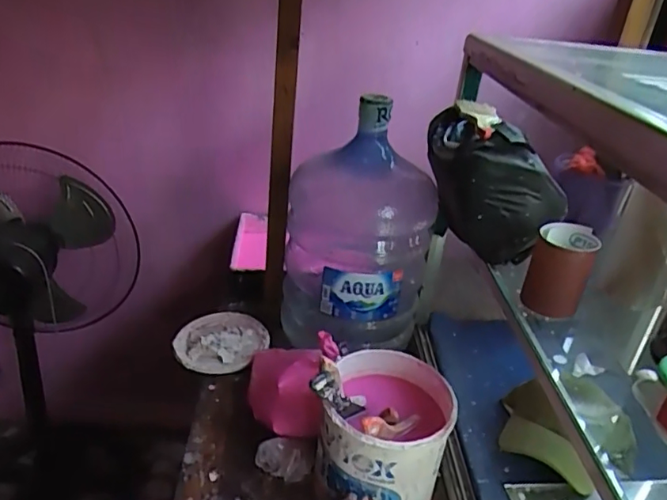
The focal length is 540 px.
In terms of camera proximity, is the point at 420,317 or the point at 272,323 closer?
the point at 420,317

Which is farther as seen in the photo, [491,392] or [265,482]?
[491,392]

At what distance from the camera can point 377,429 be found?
66.1 centimetres

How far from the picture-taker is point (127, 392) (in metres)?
1.899

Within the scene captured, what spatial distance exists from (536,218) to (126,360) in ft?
4.920

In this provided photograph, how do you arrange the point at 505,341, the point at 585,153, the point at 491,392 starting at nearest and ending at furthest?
the point at 585,153 → the point at 491,392 → the point at 505,341

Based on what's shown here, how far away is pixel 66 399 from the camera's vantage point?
1921 millimetres

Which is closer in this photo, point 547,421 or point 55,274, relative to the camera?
point 547,421

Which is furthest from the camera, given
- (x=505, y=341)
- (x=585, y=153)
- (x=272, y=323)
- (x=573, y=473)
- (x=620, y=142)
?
(x=272, y=323)

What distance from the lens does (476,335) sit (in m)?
1.095

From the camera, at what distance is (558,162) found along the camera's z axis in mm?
916

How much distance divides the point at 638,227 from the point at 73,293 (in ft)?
4.457

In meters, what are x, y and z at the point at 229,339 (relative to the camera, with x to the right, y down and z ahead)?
(-0.209, 0.180, 1.096)

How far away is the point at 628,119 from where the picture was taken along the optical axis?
523 mm

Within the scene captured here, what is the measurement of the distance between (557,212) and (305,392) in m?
0.446

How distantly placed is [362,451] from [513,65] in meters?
0.497

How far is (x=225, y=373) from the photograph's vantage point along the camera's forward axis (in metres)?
1.014

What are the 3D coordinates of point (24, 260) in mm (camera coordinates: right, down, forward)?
(-729, 25, 1283)

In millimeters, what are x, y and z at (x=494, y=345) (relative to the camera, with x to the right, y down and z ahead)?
(318, 188, 1071)

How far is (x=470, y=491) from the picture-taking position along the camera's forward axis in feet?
2.556

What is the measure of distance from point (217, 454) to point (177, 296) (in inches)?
37.16

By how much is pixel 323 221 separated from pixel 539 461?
1.763 ft

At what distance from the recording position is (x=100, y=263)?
1461 mm
